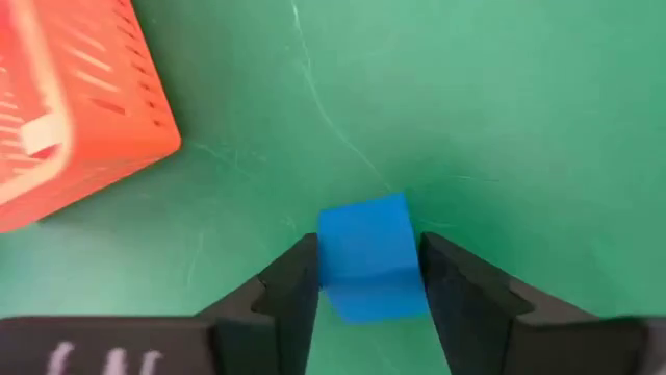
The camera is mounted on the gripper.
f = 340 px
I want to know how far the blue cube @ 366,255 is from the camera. 9.5 centimeters
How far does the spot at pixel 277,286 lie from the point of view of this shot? 6.9 centimeters
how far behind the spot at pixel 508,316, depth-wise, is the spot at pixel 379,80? 4.9 centimeters
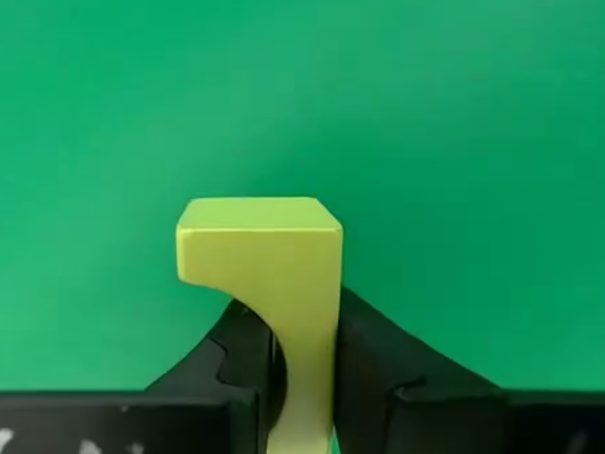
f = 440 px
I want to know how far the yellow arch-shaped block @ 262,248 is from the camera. 7.6 centimeters
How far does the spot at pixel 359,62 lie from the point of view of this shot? 13.8 centimeters
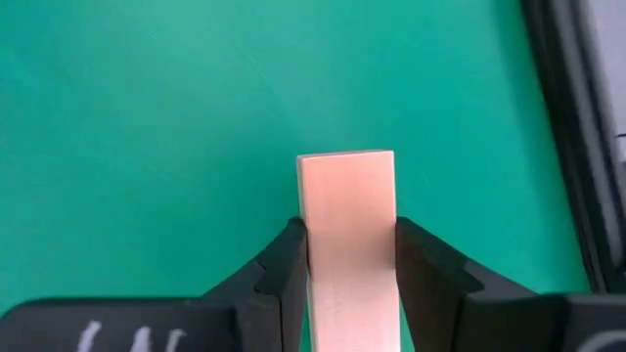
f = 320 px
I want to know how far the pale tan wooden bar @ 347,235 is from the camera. 9.7 centimeters
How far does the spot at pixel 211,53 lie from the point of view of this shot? 13.5 centimeters
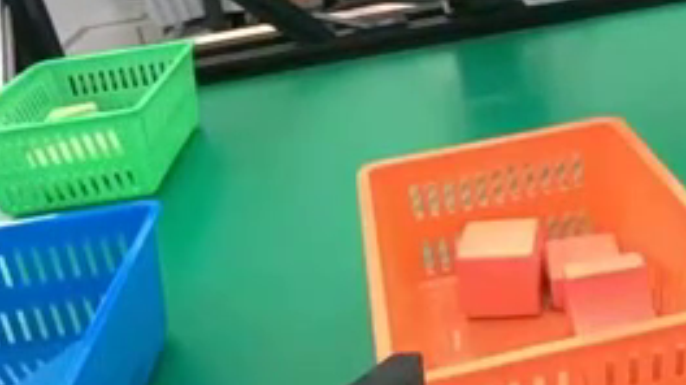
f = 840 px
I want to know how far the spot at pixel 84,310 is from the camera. 37.7 centimeters
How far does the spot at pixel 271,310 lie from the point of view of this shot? 37.5 centimeters
